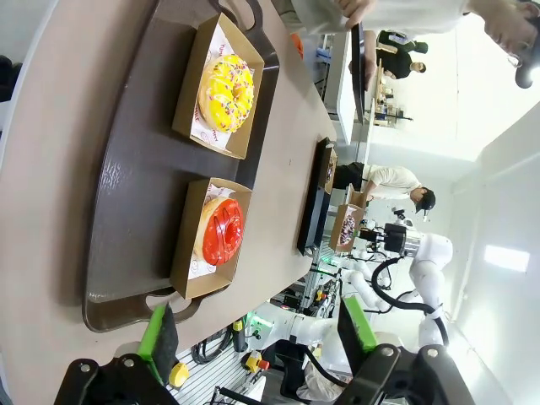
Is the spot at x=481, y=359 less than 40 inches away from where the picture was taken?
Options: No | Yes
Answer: No
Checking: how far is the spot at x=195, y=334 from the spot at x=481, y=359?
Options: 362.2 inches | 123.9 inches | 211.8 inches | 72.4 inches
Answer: 123.9 inches
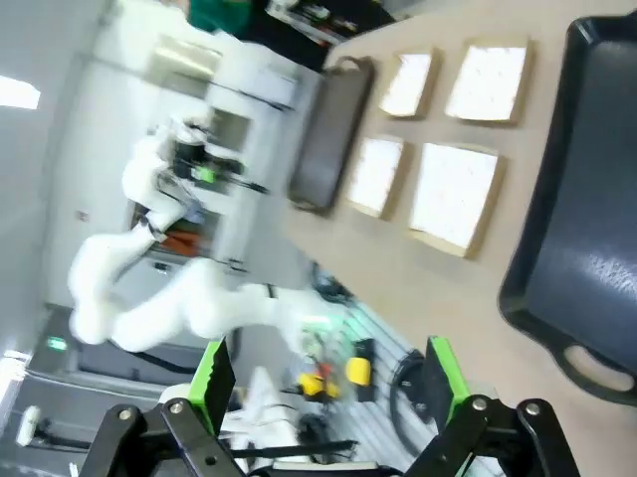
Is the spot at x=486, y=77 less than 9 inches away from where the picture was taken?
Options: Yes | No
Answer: No
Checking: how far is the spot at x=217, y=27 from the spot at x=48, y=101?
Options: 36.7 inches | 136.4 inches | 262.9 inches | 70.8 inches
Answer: 70.8 inches
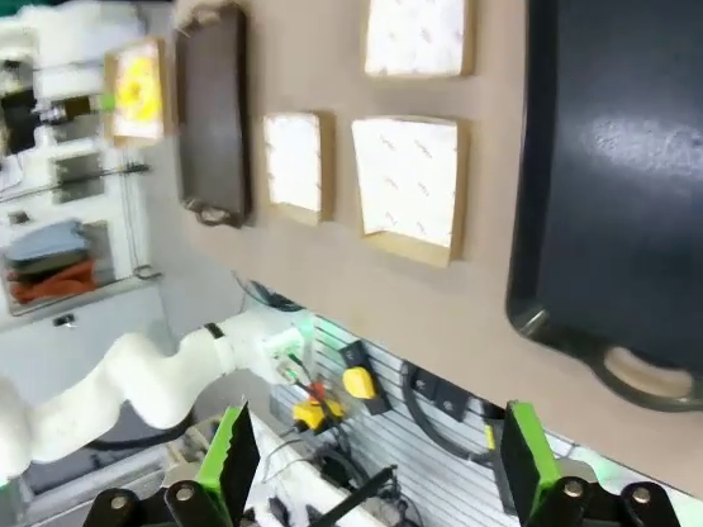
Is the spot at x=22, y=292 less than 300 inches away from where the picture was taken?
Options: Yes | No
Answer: Yes
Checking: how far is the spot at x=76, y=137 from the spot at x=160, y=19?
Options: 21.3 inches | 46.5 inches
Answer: 46.5 inches
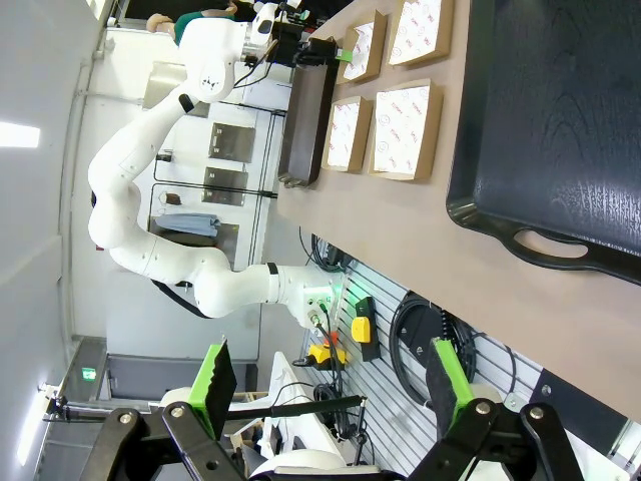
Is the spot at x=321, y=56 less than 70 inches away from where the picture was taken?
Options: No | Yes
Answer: Yes
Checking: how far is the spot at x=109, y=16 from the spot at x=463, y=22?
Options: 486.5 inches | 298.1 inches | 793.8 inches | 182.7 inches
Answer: 182.7 inches
